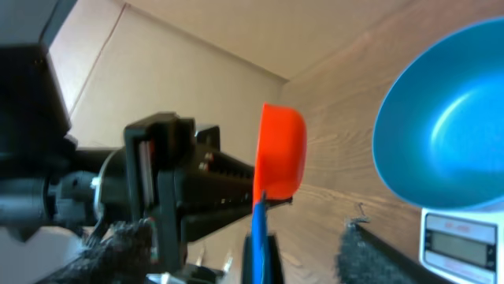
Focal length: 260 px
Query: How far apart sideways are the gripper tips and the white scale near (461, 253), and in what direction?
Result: Probably 20.9 centimeters to the right.
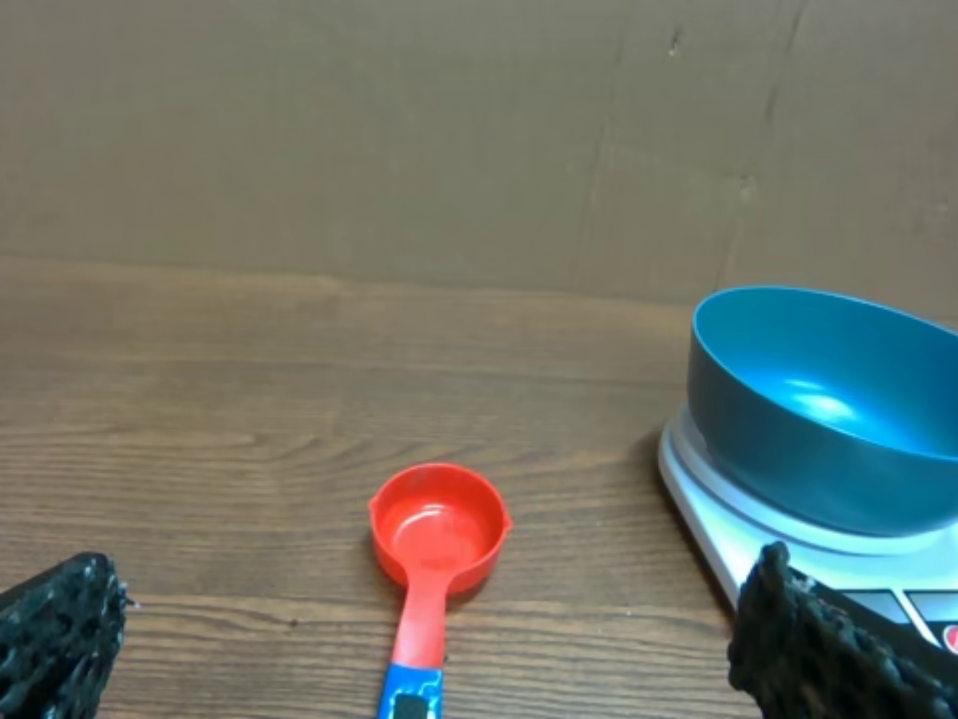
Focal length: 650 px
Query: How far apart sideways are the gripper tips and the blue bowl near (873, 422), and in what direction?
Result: Probably 25.9 centimeters to the right.
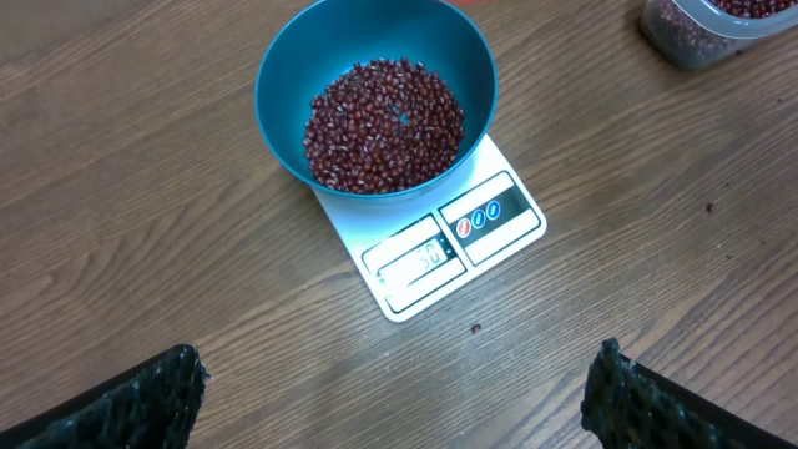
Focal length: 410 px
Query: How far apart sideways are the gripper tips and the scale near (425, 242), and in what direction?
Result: Probably 2.1 centimeters to the right.
